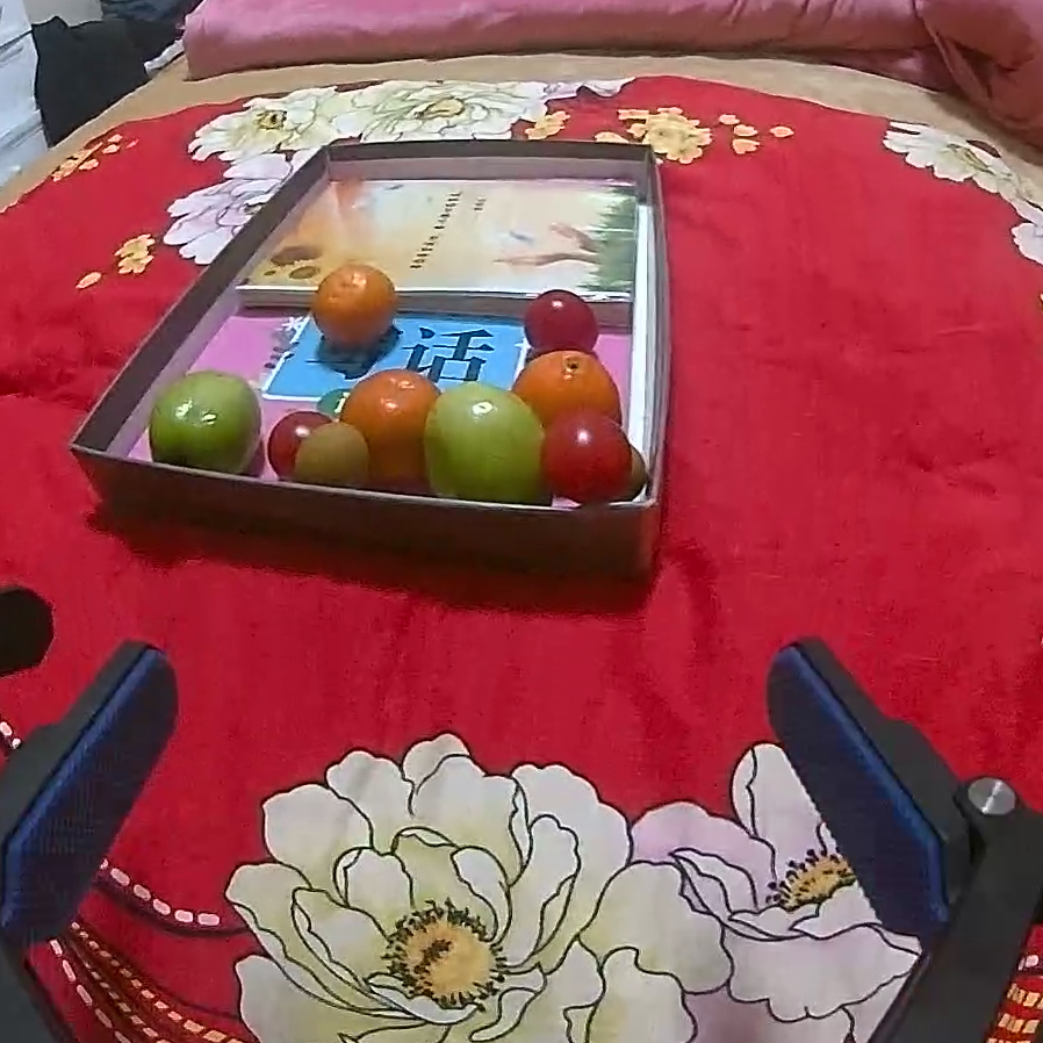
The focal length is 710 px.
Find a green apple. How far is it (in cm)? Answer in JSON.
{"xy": [481, 432], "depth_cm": 22.5}
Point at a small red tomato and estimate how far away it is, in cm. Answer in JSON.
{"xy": [584, 448], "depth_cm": 21.3}
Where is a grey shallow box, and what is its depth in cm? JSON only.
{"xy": [616, 538], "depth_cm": 21.8}
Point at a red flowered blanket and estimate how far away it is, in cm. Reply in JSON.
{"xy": [468, 851], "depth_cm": 17.0}
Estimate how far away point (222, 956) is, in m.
0.153
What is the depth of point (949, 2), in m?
0.467
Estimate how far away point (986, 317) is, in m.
0.293
